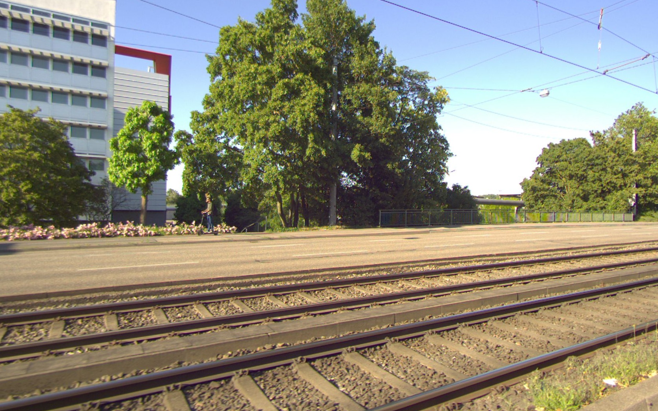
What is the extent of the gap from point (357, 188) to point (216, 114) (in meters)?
13.3

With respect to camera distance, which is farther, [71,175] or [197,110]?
[71,175]

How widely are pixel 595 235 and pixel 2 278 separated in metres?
23.7

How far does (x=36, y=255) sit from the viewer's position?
11.3 meters

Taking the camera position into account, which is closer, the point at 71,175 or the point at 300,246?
the point at 300,246

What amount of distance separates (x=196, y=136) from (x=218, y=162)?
127 inches

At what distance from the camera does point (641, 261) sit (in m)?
11.1

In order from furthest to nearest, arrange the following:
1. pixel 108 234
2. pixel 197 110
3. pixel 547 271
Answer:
1. pixel 197 110
2. pixel 108 234
3. pixel 547 271

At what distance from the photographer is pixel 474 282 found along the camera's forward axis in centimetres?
829

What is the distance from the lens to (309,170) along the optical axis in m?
24.3

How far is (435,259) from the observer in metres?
11.0

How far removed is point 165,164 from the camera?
797 inches

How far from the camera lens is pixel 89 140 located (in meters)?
43.0

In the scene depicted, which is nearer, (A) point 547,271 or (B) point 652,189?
(A) point 547,271

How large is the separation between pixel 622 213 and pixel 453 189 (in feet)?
88.3

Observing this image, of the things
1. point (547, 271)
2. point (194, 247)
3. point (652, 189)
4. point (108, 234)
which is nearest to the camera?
point (547, 271)

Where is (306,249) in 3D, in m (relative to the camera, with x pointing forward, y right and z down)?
(13.42, -0.77, 1.45)

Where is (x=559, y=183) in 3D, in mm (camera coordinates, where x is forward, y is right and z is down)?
(52989, 30890, -2922)

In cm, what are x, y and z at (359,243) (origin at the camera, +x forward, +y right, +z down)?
(1560, 121, 146)

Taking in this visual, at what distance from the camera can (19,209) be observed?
26874 mm

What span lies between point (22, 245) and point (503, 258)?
1649cm

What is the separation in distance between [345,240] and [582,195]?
47.3m

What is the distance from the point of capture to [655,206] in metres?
54.7
